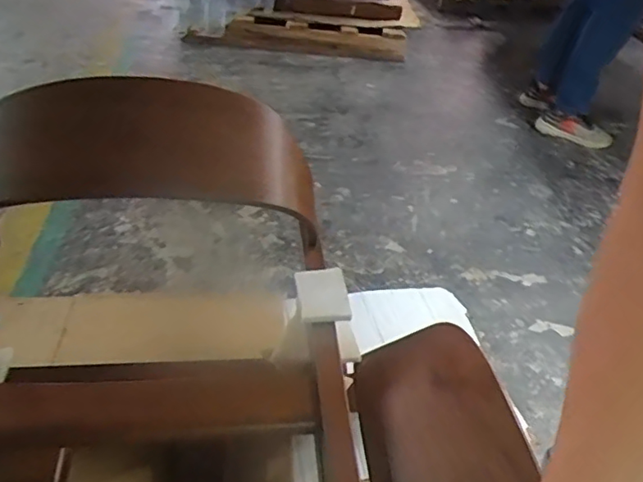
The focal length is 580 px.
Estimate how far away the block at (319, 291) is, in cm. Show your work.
Opposite edges: (319, 269), (326, 322)
Real span ~ 6.9 cm
Apparent span = sqrt((326 - 319)**2 + (322 - 269)**2) = 53 px
Distance = focal length * real span / apparent span = 580 * 6.9 / 53 = 75.5 cm
